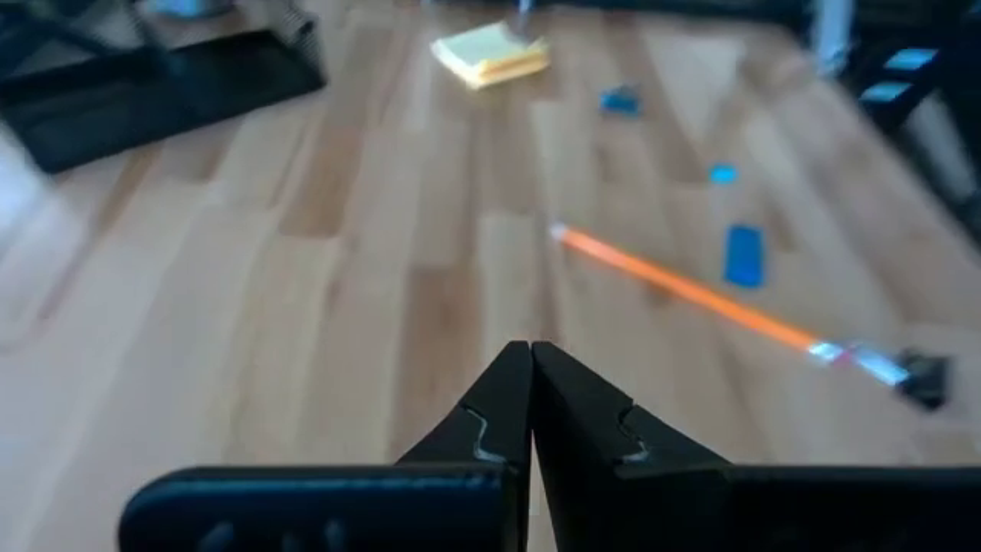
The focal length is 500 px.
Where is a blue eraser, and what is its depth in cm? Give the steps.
Position in the image: (744, 239)
Opposite edges: (725, 256), (764, 256)
Apparent size = 764 - 725 = 39 px
Actual size ~ 2.6 cm
Distance from the camera = focal length * actual size / apparent size = 500 * 2.6 / 39 = 33.3 cm
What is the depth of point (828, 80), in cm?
51.4
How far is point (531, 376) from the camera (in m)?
0.086
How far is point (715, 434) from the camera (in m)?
0.253
